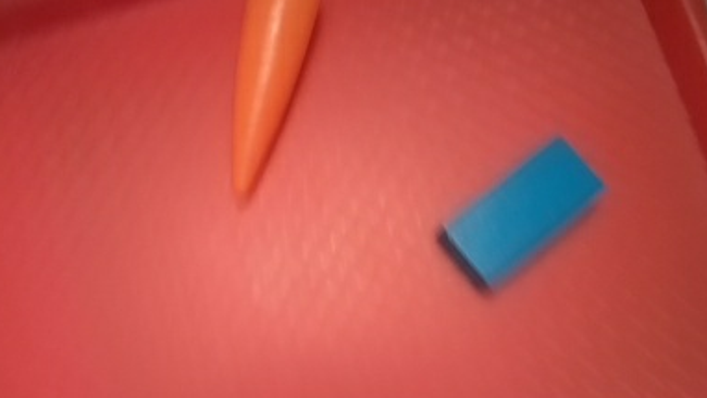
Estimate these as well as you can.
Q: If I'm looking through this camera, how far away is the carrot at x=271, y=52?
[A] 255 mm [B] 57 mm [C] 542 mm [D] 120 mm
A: [A] 255 mm
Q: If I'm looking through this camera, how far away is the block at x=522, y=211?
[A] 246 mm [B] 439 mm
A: [A] 246 mm
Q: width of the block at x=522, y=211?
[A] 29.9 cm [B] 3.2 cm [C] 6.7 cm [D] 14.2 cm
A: [B] 3.2 cm
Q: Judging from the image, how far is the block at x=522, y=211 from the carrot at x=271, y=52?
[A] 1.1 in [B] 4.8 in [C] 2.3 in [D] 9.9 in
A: [B] 4.8 in
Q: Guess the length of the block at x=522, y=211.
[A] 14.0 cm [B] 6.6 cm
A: [B] 6.6 cm
